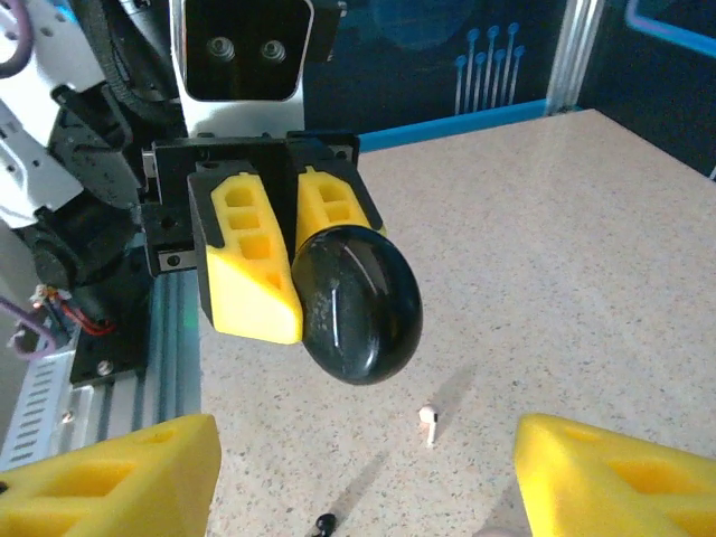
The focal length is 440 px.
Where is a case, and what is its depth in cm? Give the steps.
Pixel: (358, 303)
Endpoints: (346, 225), (372, 383)
Span in pixels = √((372 − 346)² + (383 − 225)²) = 160 px
Physical span ≈ 4.6 cm
Distance = focal length × physical span / span in pixels = 440 × 4.6 / 160 = 12.6 cm
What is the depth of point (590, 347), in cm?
42.0
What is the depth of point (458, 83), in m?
0.778
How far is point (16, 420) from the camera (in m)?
0.401
